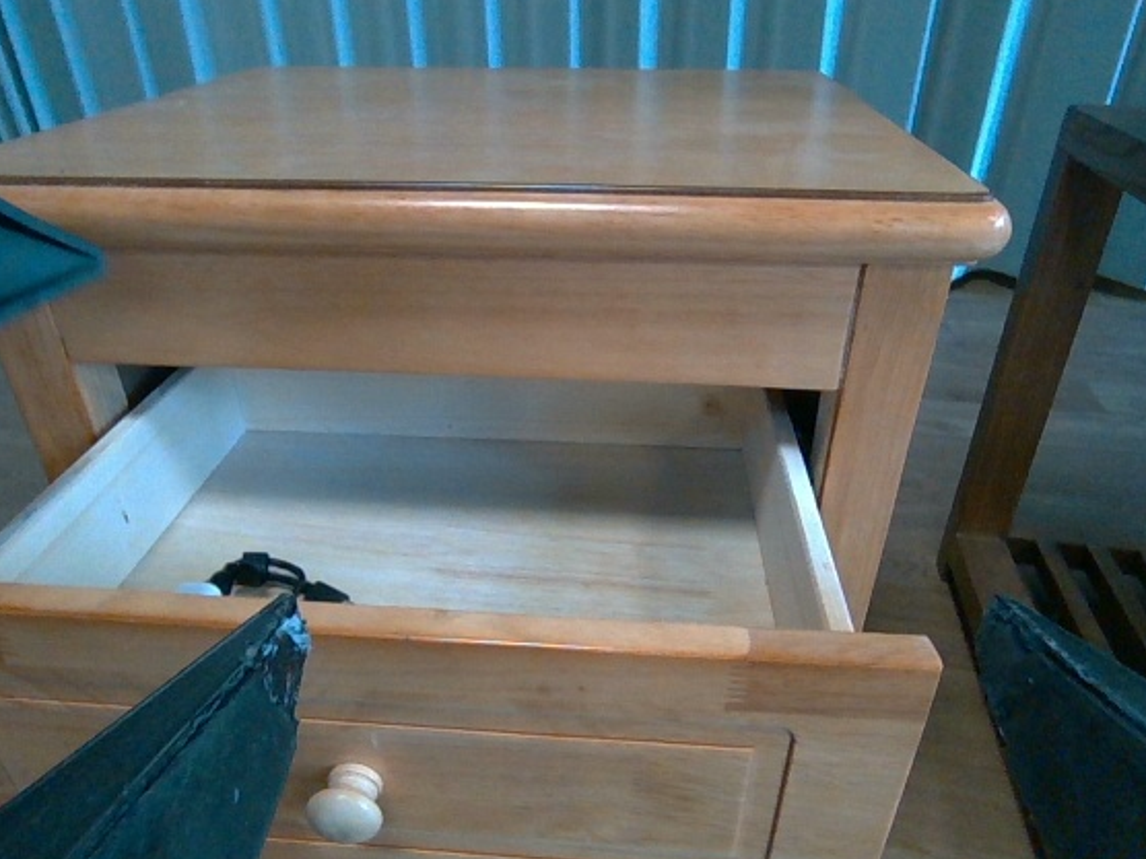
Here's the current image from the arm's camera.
- so where's the knob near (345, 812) relative to the camera? x, y, z please, in inches, axes x right, y up, z backward.
= [-2.8, -4.9, -10.5]
